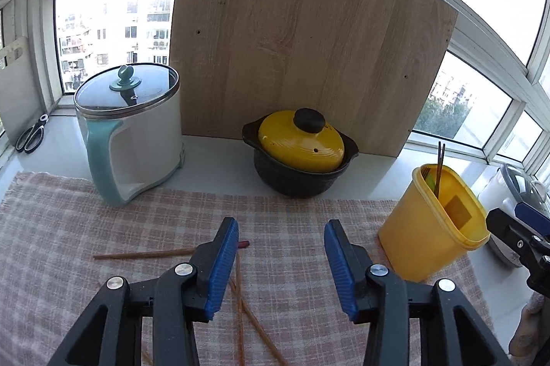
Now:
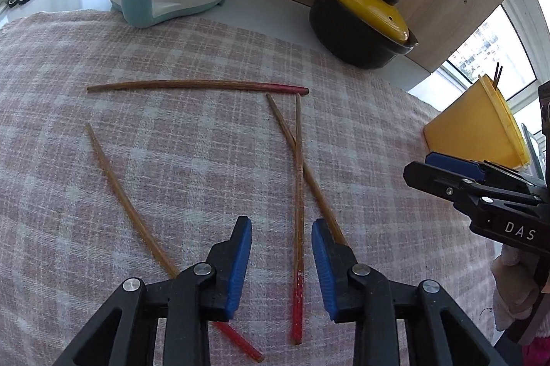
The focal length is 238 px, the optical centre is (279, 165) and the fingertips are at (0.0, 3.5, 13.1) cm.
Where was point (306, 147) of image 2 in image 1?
[247, 291]
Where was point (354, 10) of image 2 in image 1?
[280, 157]
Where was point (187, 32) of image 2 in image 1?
[154, 205]
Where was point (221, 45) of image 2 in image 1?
[180, 214]
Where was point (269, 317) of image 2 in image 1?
out of view
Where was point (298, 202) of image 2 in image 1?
[239, 331]
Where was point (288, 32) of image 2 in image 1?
[236, 182]
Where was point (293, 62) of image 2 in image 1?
[238, 216]
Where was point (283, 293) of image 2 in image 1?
out of view
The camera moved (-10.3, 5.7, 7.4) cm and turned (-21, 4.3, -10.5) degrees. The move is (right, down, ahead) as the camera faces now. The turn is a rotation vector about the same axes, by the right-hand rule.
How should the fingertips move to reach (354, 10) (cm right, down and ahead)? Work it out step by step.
Same point in image 1: (280, 157)
Lens distortion: too large to triangulate
Depth by eye ≈ 23.8 cm
Right of the camera ≈ 9.3 cm
Down from the camera ≈ -19.1 cm
From the fingertips = (right, down, depth) − fingertips = (9.3, -19.1, 23.8) − (0.0, 3.5, 13.1) = (9.3, -22.6, 10.7) cm
If I closed now, would that point be between the fingertips? no
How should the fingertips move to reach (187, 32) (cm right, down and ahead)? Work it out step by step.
Same point in image 1: (154, 205)
Lens distortion: too large to triangulate
Depth by eye ≈ 21.9 cm
Right of the camera ≈ -10.1 cm
Down from the camera ≈ -14.7 cm
From the fingertips = (right, down, depth) − fingertips = (-10.1, -14.7, 21.9) − (0.0, 3.5, 13.1) = (-10.1, -18.2, 8.8) cm
If I closed now, would that point be between the fingertips? no
